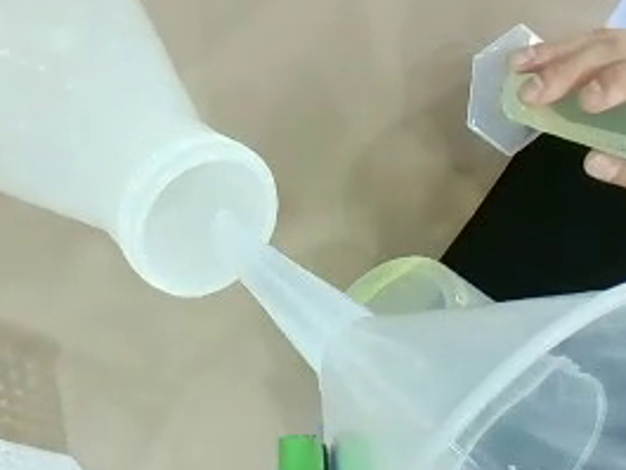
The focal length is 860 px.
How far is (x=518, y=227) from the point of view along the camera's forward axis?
1.810 ft

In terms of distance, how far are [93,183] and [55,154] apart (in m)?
0.028

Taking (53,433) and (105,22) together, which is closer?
(105,22)

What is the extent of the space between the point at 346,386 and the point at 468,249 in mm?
436

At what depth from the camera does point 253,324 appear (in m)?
0.501

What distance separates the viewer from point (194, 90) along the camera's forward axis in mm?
411

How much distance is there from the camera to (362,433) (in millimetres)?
134

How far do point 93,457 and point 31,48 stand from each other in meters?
0.269

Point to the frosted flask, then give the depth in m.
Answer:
(50, 88), 0.275 m

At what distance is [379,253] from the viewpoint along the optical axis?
536mm

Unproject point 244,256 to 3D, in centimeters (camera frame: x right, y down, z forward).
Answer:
(-1.9, 0.6, 24.2)

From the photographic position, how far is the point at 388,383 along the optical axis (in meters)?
0.137

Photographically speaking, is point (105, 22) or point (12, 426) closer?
point (105, 22)

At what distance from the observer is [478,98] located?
504mm

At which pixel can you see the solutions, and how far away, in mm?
(582,123), 375 mm

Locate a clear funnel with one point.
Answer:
(558, 409)

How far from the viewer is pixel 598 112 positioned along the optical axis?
368 mm

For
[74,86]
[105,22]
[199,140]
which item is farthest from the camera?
[105,22]

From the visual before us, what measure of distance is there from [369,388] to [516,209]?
43.7cm

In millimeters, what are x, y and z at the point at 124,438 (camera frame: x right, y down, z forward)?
(-111, 118, 482)
